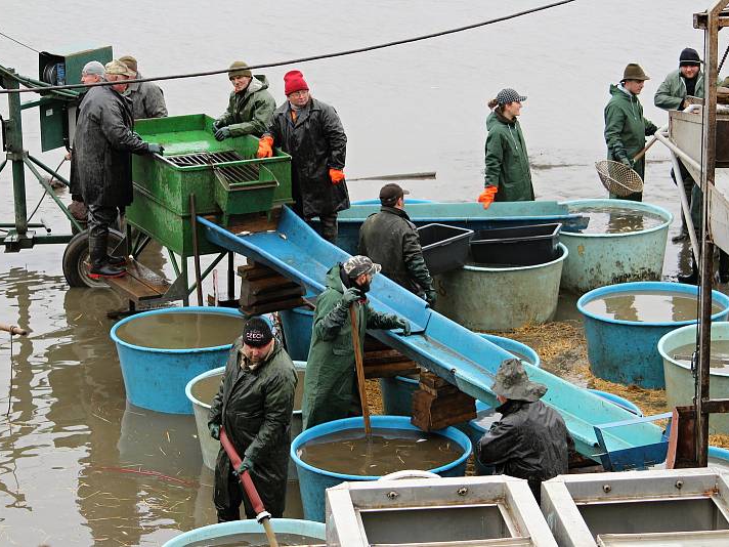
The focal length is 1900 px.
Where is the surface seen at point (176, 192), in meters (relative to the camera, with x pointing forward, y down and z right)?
(15.24, -0.65, -1.50)

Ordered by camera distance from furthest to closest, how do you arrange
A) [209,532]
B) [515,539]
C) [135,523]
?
1. [135,523]
2. [209,532]
3. [515,539]

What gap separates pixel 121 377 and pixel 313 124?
108 inches

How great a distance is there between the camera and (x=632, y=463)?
10.8m

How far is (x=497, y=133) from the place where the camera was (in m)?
18.2

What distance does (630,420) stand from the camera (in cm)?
1127

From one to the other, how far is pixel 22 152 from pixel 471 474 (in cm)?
806

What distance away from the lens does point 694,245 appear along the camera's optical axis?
355 inches

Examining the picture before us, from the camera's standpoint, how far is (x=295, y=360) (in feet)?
51.9

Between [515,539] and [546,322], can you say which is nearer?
[515,539]

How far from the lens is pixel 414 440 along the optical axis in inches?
475

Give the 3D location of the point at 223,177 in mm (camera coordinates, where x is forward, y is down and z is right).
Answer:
(15144, -761, -1120)

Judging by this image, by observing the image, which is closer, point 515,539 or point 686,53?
point 515,539

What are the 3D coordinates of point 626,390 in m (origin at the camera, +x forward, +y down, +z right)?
(15.01, 0.92, 2.06)

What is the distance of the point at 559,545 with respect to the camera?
20.4 ft

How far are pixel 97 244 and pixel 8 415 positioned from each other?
110 inches

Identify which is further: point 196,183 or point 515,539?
point 196,183

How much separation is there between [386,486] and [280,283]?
870 cm

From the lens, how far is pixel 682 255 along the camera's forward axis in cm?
2041

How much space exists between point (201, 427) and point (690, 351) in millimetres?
3727

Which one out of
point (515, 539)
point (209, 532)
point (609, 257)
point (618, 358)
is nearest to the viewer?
point (515, 539)

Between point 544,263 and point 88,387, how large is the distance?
4.34m

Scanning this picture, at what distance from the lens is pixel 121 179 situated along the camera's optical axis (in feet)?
53.9
